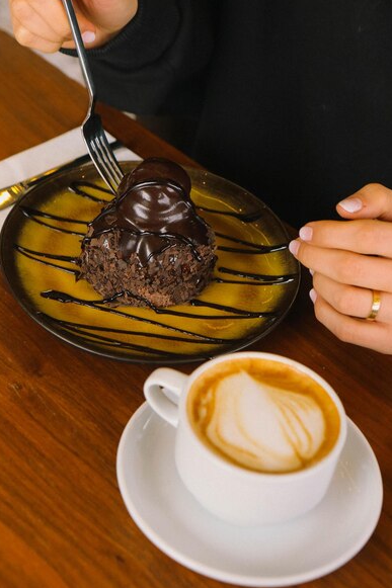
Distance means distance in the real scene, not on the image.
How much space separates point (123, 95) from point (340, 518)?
922 mm

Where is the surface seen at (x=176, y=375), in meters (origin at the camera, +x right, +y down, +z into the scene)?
(-0.02, 0.07, 0.63)

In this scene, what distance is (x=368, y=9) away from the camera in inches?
41.8

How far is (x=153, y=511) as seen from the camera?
0.59 meters

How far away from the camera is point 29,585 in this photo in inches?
22.6

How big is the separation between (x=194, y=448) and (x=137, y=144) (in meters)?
0.67

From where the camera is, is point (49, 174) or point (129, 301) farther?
point (49, 174)

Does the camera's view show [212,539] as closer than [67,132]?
Yes

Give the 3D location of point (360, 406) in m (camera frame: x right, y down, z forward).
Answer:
(0.18, 0.12, 0.77)

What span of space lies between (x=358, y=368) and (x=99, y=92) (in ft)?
2.50

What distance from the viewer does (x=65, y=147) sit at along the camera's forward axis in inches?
42.5

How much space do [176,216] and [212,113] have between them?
1.86ft

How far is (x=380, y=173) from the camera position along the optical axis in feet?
3.78

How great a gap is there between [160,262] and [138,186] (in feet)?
0.30

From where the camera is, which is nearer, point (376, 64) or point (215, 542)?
point (215, 542)

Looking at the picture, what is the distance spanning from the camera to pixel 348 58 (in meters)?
1.11

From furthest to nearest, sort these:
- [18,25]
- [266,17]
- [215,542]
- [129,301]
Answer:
1. [266,17]
2. [18,25]
3. [129,301]
4. [215,542]

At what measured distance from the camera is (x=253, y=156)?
1.31 meters

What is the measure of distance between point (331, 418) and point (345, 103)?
701 millimetres

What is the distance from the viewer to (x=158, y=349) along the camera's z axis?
766 mm

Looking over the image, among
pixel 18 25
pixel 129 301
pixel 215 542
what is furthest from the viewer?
pixel 18 25

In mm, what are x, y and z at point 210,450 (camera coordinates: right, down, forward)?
(11, 121, 553)

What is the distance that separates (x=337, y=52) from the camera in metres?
1.12
